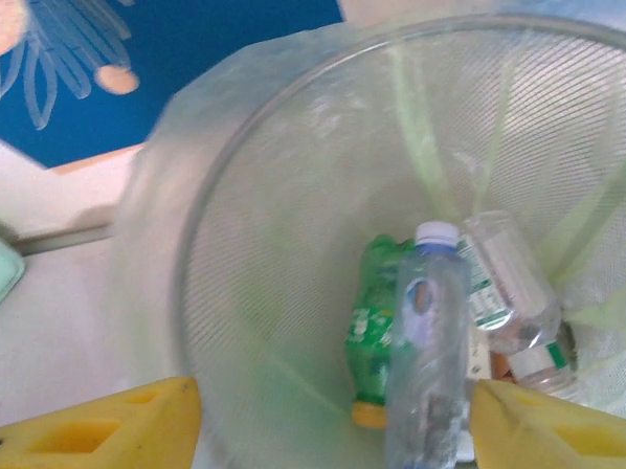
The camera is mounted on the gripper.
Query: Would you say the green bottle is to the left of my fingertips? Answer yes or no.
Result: no
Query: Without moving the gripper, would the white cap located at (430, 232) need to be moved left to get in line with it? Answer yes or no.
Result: yes
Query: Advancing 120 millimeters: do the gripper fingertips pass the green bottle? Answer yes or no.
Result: no
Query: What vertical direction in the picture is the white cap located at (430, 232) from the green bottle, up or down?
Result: up
